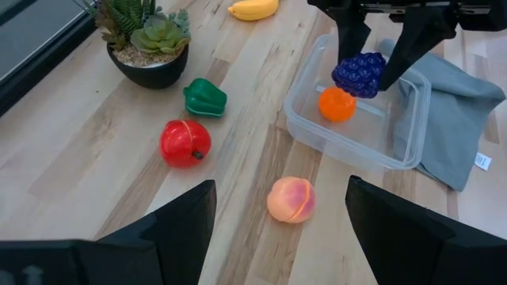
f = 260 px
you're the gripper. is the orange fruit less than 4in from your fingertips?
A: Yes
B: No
B
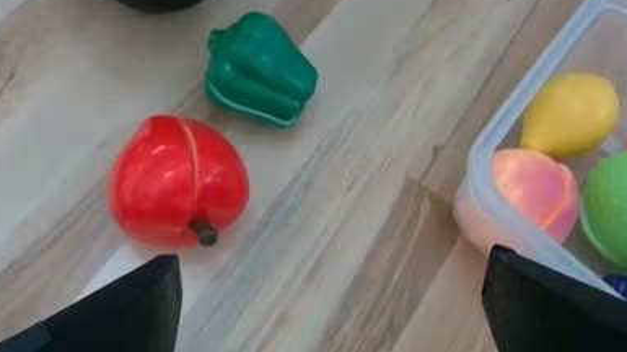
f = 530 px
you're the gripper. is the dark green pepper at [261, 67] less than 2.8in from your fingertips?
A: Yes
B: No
B
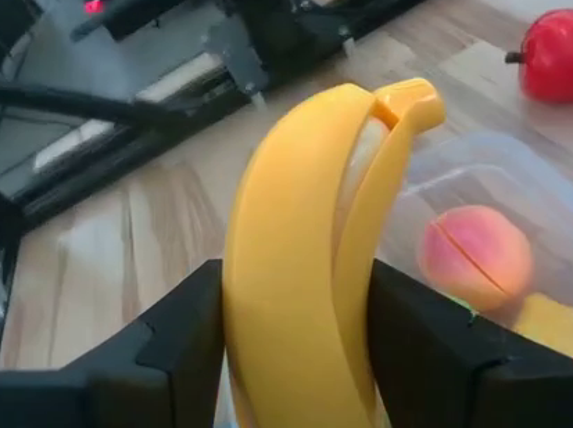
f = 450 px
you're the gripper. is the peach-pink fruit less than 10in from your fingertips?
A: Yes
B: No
A
